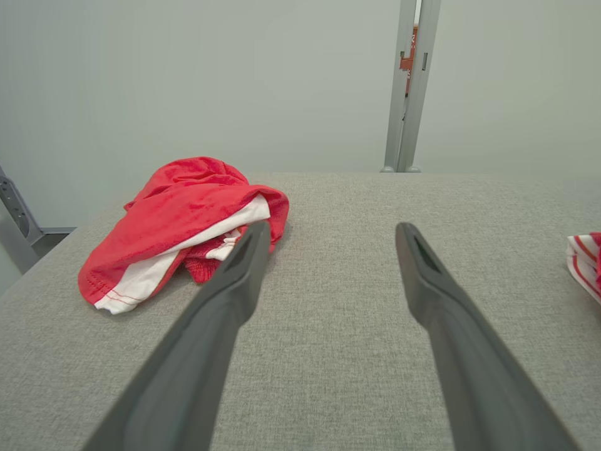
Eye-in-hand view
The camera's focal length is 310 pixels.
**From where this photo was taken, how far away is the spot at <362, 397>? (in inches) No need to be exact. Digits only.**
7

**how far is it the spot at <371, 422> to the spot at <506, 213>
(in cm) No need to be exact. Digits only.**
27

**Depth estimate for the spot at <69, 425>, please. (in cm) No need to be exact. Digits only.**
18

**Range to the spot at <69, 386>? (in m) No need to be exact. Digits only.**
0.20

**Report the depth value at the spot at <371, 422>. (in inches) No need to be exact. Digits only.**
7

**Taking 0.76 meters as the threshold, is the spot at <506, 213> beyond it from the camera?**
no

